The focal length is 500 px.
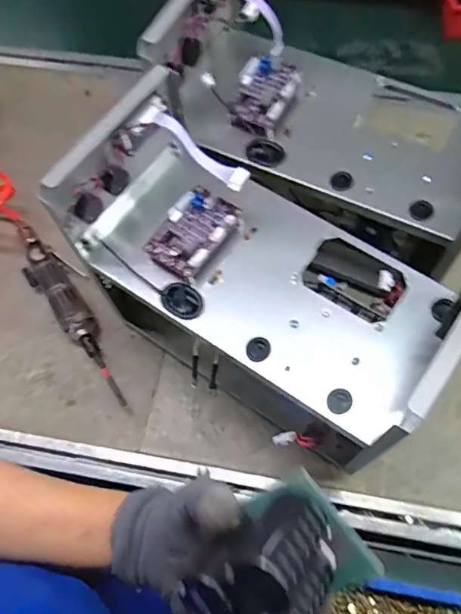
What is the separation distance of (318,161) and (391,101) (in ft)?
0.411

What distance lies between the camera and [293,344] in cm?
48.1

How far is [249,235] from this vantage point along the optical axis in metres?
0.535

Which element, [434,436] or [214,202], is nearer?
[214,202]

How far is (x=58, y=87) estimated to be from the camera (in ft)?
3.092

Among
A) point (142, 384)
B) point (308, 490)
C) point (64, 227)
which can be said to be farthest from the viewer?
point (142, 384)

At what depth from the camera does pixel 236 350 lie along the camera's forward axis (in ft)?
1.577

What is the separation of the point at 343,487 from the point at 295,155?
0.389 metres

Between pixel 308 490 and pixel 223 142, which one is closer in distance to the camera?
pixel 308 490

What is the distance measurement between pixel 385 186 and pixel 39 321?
0.479m

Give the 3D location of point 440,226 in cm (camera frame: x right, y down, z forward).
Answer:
(22.0, -8.3, 52.8)

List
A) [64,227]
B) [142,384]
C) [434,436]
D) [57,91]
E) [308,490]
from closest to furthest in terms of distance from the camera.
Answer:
1. [308,490]
2. [64,227]
3. [434,436]
4. [142,384]
5. [57,91]

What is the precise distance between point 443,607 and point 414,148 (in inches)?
18.99

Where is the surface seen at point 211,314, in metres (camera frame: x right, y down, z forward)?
(-0.018, 0.008, 0.500)

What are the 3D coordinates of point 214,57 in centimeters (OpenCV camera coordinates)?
(-1.8, -29.7, 63.4)

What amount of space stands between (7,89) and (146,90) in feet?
1.794

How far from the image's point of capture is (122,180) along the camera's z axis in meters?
0.529

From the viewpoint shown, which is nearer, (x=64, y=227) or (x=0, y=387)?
(x=64, y=227)

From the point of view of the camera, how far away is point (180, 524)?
31.7cm

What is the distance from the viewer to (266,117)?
0.572 metres

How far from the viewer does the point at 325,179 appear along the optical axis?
0.562 metres

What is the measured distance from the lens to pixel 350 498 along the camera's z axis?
58.0 centimetres

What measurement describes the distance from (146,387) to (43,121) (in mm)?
574
